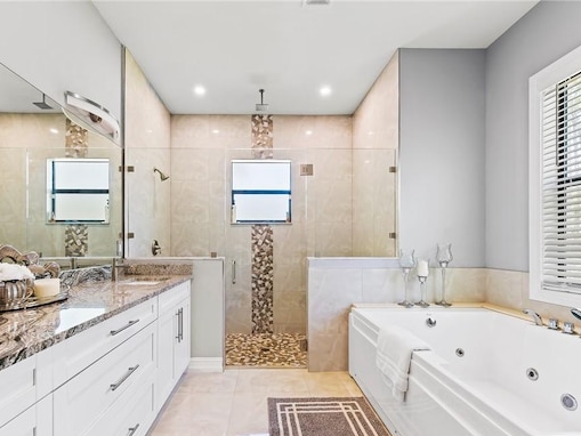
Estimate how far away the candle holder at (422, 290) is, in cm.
290.9
